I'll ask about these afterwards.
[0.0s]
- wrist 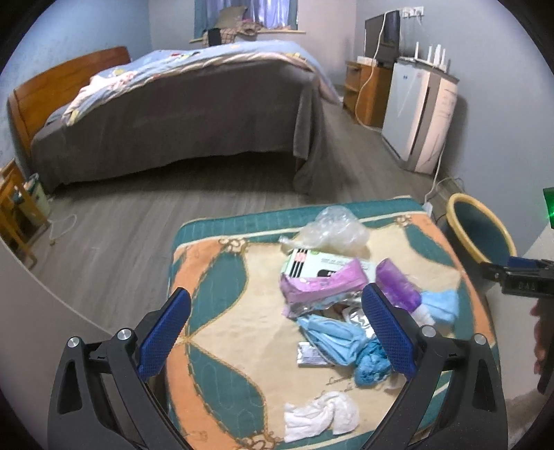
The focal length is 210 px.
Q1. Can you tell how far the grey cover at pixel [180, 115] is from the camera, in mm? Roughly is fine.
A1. 653mm

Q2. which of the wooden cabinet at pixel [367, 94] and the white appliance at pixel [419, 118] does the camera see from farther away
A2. the wooden cabinet

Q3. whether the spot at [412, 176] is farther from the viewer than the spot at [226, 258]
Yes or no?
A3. yes

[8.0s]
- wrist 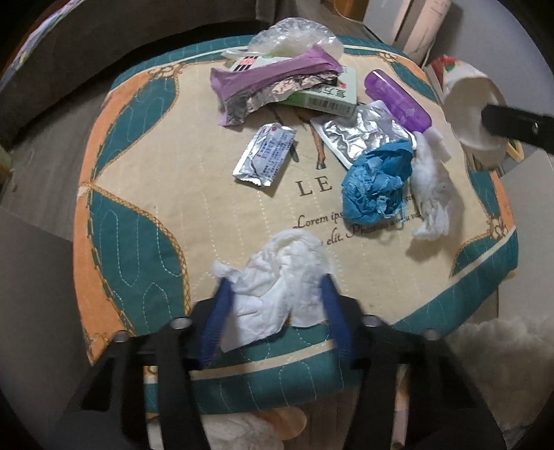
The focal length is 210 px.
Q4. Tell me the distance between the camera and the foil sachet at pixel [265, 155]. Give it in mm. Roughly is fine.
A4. 146mm

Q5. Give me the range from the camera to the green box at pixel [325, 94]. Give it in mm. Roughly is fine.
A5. 150mm

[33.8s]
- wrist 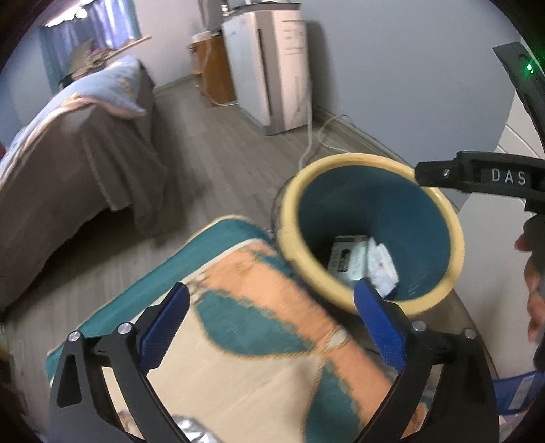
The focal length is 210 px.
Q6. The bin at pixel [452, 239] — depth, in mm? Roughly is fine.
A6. 207mm

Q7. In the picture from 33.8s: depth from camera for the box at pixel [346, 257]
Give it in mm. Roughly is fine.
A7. 389mm

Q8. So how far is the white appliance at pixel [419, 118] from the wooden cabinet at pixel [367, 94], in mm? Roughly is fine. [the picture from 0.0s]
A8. 651mm

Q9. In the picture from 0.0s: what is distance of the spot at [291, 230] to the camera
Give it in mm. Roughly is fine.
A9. 359mm

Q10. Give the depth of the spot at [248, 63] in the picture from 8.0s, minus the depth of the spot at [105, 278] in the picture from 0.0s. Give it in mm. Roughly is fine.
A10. -358mm

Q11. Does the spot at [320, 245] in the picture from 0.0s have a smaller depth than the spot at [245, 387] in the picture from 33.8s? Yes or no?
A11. no

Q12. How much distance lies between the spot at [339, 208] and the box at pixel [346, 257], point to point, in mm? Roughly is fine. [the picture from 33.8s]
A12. 98mm

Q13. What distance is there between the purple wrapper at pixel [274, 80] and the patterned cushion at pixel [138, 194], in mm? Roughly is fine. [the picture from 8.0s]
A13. 139mm

